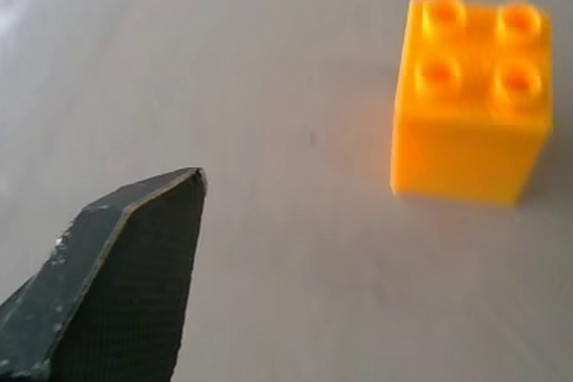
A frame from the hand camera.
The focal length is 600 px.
Input: In this wrist photo, which way must the yellow cube at (471, 119) be shifted sideways to sit at the horizontal centre?
[1] left [2] right
Output: [1] left
Input: Check this for me: is the yellow cube at (471, 119) narrower than 57 mm?
[1] Yes [2] No
Output: [1] Yes
